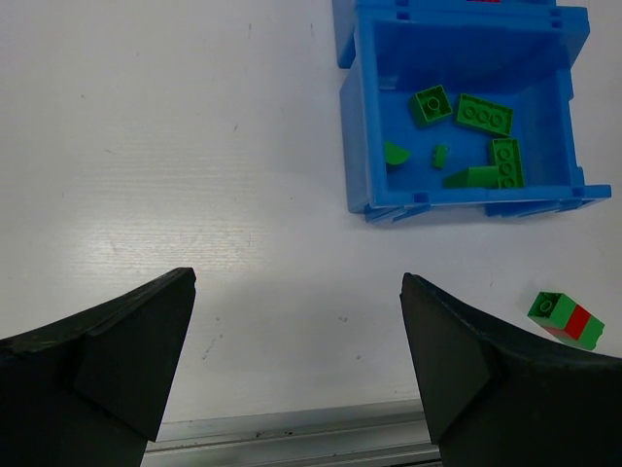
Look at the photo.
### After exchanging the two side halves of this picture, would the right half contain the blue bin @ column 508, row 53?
no

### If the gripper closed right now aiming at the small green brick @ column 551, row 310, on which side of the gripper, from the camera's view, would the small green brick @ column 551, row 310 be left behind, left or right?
right

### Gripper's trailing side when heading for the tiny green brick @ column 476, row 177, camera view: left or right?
left

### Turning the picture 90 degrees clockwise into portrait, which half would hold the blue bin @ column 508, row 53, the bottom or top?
bottom

